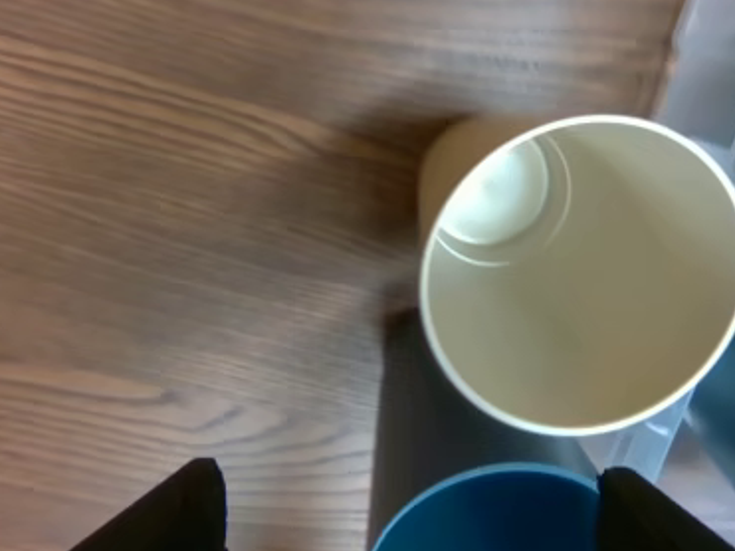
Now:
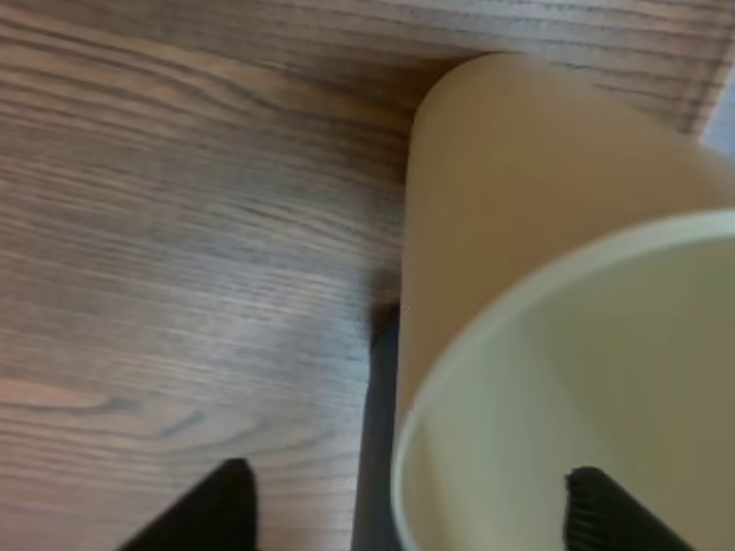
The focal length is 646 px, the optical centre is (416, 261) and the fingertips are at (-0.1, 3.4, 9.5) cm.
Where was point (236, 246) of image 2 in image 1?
[282, 259]
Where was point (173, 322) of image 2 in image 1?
[225, 322]
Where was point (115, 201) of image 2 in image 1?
[194, 219]
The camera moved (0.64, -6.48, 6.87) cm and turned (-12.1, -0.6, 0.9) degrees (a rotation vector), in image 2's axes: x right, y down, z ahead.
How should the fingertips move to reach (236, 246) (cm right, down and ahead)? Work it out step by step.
Same point in image 1: (282, 259)
Lens distortion: small
Without the rotation = (282, 259) rotated by (12.1, 0.6, -0.9) degrees = (285, 123)
Shift in y = 123 − 246 = -123 px
Pixels from centre = 123 − 261 = -138 px
Depth = (focal length × move down − pixels from centre × move ahead) ÷ shift = (646 × (-6.48) − (-138) × 6.87) ÷ (-123) = (-4186.08 − (-948.06)) ÷ (-123) = -3238.02 ÷ (-123) = 26.3 cm
Right of the camera = (x − centre x) × depth ÷ focal length = (236 − 416) × 26.3 ÷ 646 = -7.3 cm
Down from the camera = (y − centre y) × depth ÷ focal length = (246 − 261) × 26.3 ÷ 646 = -0.6 cm
Offset = (right, down, depth) − fingertips = (-7.3, -0.6, 26.3) − (-0.1, 3.4, 9.5) = (-7.2, -4.0, 16.8) cm
Would the fingertips close on that exact spot? no
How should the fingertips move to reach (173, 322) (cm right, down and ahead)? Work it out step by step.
Same point in image 1: (225, 322)
Lens distortion: small
Without the rotation = (225, 322) rotated by (12.1, 0.6, -0.9) degrees = (232, 188)
Shift in y = 188 − 322 = -134 px
Pixels from centre = 188 − 261 = -73 px
Depth = (focal length × move down − pixels from centre × move ahead) ÷ shift = (646 × (-6.48) − (-73) × 6.87) ÷ (-134) = (-4186.08 − (-501.51)) ÷ (-134) = -3684.57 ÷ (-134) = 27.5 cm
Right of the camera = (x − centre x) × depth ÷ focal length = (173 − 416) × 27.5 ÷ 646 = -10.3 cm
Down from the camera = (y − centre y) × depth ÷ focal length = (322 − 261) × 27.5 ÷ 646 = 2.6 cm
Offset = (right, down, depth) − fingertips = (-10.3, 2.6, 27.5) − (-0.1, 3.4, 9.5) = (-10.2, -0.8, 18.0) cm
Would the fingertips close on that exact spot? no
